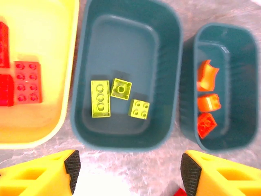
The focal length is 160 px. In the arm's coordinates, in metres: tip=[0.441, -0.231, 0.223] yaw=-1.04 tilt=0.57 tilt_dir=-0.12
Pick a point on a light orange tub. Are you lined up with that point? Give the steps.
Light orange tub: at (36, 136)
Spot straight below the gripper: (90, 118)
Gap right in the image: about -0.079 m
Gap up in the image: about -0.018 m
Image right, in the arm's axes = (cos(yaw), sin(yaw)) = (cos(-1.04), sin(-1.04)) = (0.506, -0.862)
Image up, in the arm's axes = (-sin(yaw), cos(yaw)) = (0.862, 0.506)
Move = gap right * image right + gap up * image up = -0.079 * (0.506, -0.862) + (-0.018) * (0.862, 0.506) = (-0.055, 0.059) m
Target = tip + move = (0.441, -0.231) + (-0.055, 0.059) = (0.386, -0.172) m
Distance to move = sqrt((-0.055)^2 + 0.059^2) = 0.081 m
Lined up (within 0.02 m)? 0.081 >= 0.02, so no
